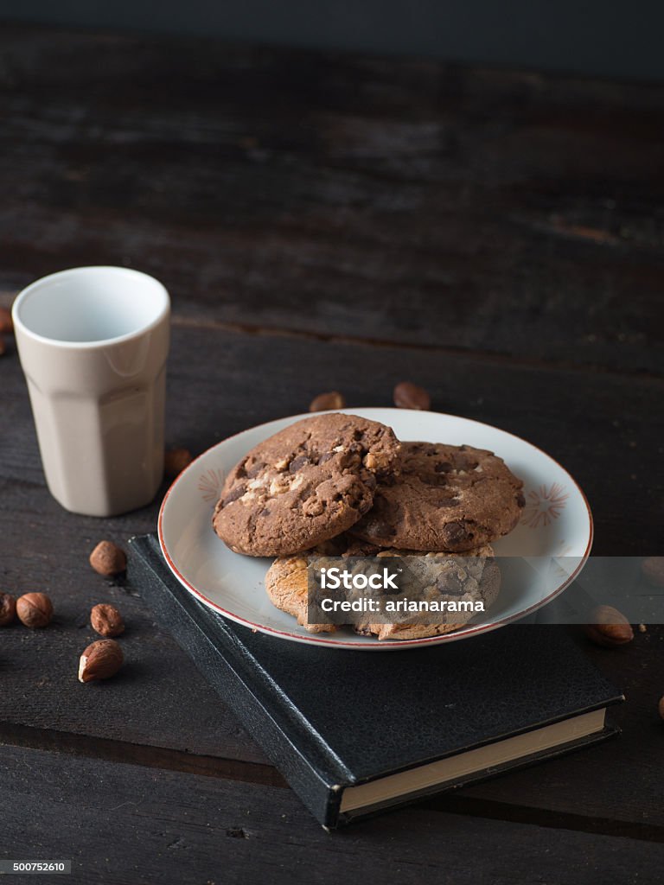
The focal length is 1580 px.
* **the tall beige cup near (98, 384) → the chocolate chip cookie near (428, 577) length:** 16.8 cm
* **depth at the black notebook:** 56.6 cm
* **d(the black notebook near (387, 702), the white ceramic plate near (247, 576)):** 7.7 cm
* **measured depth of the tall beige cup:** 65.2 cm
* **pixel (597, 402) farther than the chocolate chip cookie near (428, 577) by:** 19.6 cm
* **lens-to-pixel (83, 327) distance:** 70.1 cm
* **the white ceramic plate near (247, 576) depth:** 60.4 cm
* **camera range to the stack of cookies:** 57.3 cm
